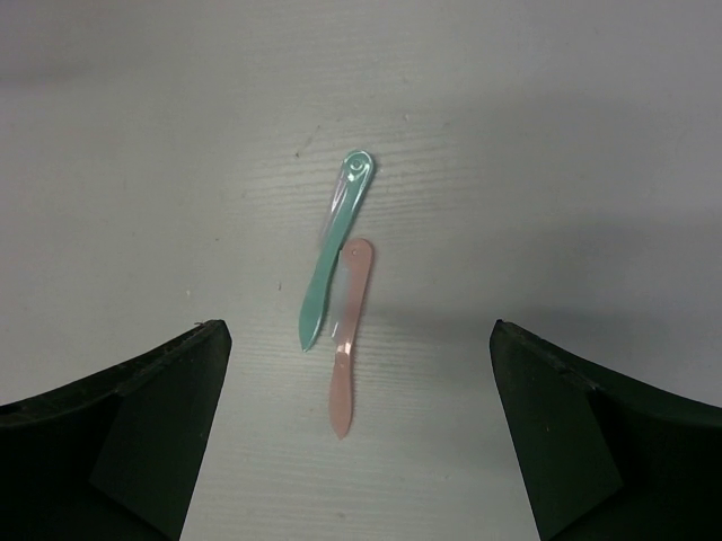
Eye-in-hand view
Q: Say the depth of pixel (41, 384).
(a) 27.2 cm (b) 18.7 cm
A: a
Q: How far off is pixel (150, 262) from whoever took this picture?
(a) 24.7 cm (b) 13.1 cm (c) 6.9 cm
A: a
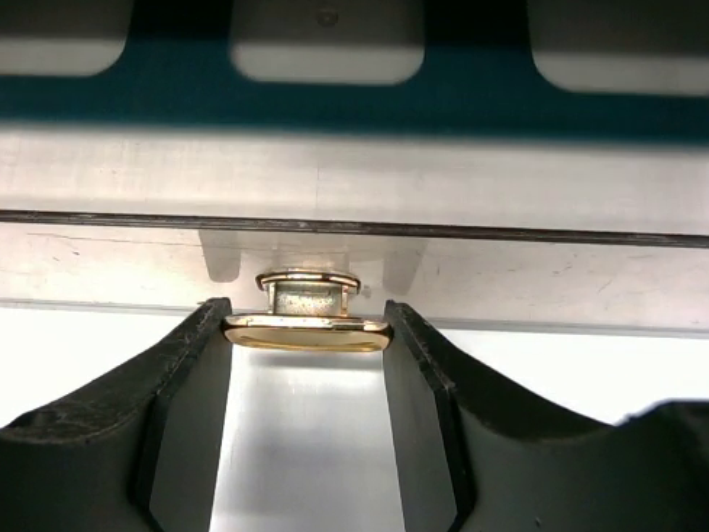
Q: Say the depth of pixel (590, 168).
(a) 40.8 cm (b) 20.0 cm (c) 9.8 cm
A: b
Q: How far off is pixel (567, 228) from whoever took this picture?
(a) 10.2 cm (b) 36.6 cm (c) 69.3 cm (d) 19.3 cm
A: d
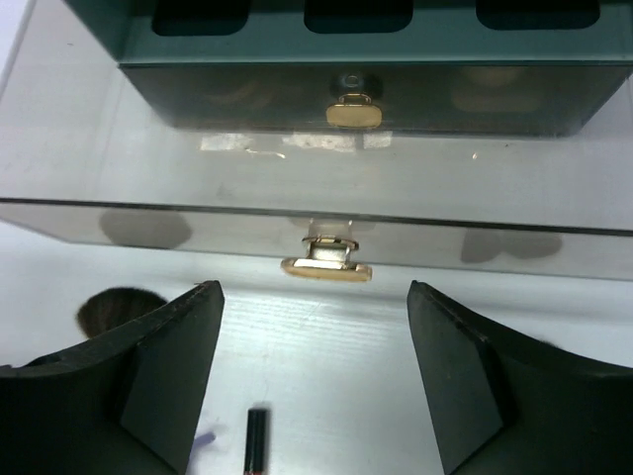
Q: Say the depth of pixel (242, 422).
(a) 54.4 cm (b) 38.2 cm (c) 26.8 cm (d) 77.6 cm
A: c
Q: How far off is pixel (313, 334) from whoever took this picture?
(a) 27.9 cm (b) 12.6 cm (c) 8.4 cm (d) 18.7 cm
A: a
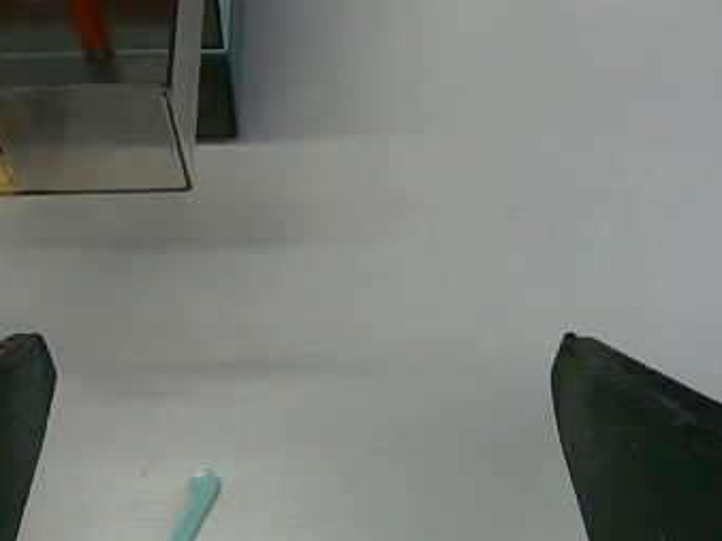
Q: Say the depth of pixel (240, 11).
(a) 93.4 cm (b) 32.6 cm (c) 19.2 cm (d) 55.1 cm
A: d
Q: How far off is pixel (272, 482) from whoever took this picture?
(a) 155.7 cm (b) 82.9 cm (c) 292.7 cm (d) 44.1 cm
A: d
